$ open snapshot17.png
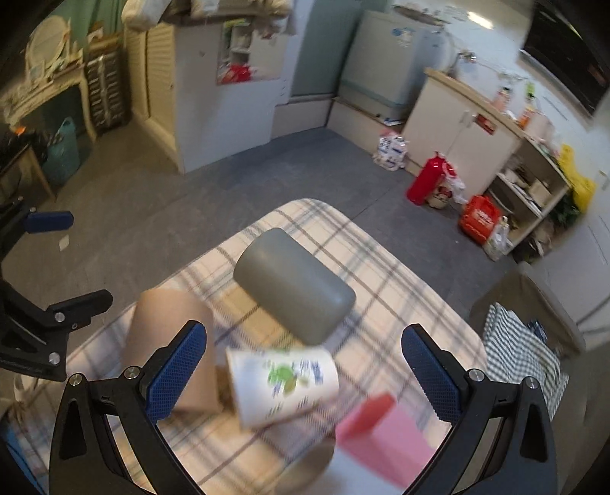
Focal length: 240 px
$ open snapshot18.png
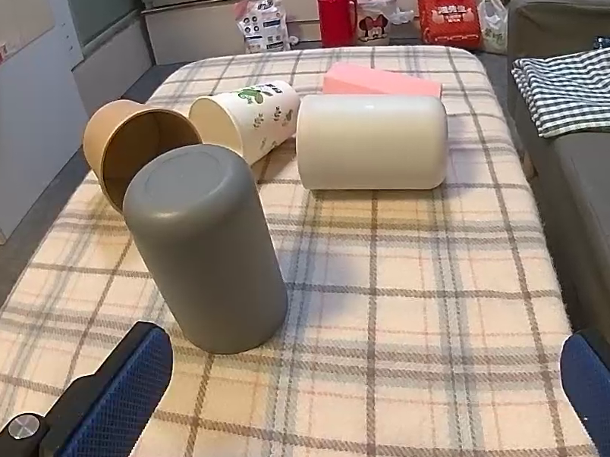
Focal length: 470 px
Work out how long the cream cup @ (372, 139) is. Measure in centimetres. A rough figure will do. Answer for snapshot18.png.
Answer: 10 centimeters
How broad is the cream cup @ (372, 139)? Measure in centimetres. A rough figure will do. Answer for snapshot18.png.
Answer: 7 centimeters
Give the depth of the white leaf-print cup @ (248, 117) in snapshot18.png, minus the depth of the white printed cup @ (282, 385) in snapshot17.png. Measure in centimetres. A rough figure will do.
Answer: 20 centimeters
